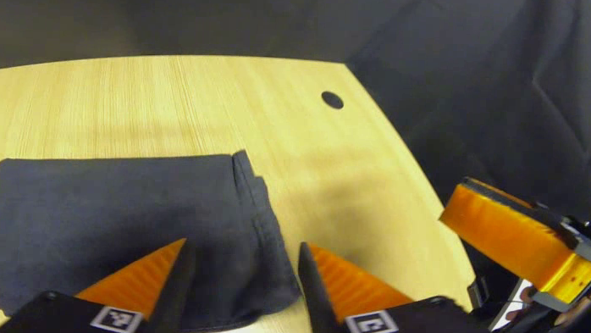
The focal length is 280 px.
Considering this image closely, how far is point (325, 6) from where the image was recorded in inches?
15.83

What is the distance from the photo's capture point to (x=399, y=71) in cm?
64.1

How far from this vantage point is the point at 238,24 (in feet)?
1.33

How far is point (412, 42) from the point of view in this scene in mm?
535

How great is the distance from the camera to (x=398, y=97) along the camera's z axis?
2.546 ft

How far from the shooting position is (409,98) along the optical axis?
79.7cm

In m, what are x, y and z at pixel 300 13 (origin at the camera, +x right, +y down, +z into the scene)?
(0.019, -0.304, 0.408)

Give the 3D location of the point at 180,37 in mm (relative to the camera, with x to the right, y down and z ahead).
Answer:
(-198, -259, 398)

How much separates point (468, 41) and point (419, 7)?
0.26 metres

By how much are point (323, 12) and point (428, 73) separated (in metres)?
0.43

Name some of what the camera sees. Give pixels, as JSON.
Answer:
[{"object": "jeans", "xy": [130, 224]}, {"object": "bench", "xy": [113, 97]}]

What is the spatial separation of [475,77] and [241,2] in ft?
2.78

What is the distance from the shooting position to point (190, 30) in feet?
1.28

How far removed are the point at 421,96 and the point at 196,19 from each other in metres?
0.73

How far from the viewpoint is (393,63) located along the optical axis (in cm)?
60.2
